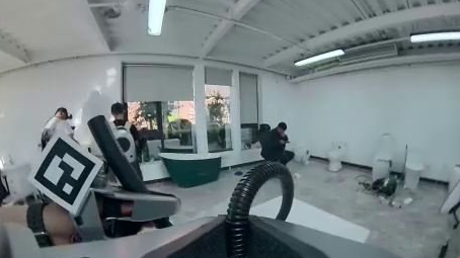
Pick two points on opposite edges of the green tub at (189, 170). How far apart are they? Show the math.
Physical span ≈ 108.2 cm
Edge pixels: (166, 169), (220, 169)
Apparent span = 220 - 166 = 54 px
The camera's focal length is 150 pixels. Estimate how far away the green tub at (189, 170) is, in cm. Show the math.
Depth = focal length × physical span / apparent span = 150 × 108.2 / 54 = 300.6 cm
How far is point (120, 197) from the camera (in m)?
0.156
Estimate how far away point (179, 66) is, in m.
3.184
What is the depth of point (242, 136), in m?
4.360
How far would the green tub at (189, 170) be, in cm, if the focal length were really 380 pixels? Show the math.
Depth = focal length × physical span / apparent span = 380 × 108.2 / 54 = 761.4 cm
